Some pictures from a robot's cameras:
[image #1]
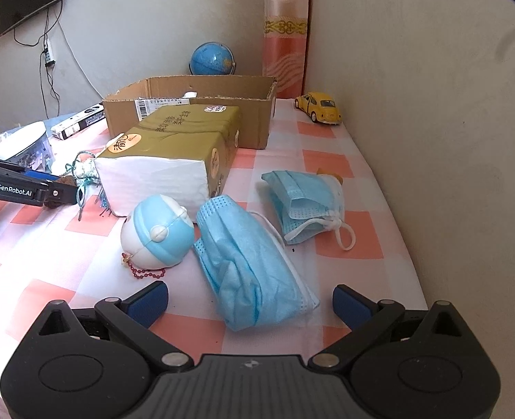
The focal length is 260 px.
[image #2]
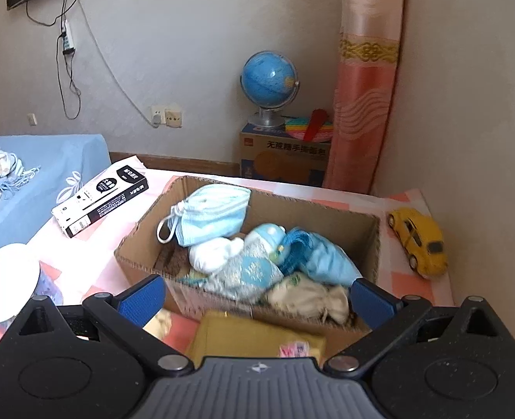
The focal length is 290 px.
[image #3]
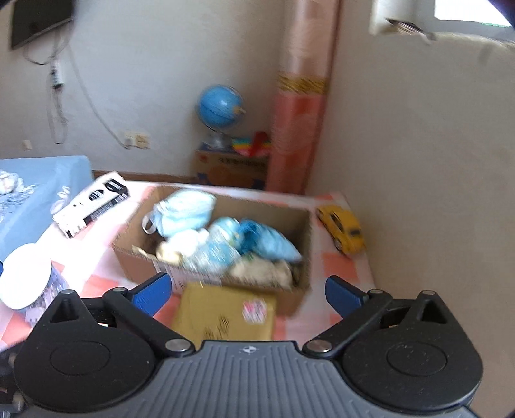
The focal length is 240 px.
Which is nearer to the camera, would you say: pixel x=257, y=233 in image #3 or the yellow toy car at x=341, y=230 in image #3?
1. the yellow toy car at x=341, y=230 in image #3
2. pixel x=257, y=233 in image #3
2.
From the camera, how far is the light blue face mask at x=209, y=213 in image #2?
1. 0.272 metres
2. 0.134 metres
1.
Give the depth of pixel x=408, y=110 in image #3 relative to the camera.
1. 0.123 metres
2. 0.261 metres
2.
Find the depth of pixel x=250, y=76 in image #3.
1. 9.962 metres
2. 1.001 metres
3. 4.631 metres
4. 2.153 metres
2.
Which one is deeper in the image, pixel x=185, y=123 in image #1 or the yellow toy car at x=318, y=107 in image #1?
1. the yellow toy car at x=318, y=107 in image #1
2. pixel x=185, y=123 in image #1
1.
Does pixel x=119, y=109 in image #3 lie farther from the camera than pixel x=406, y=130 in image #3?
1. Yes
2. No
1.
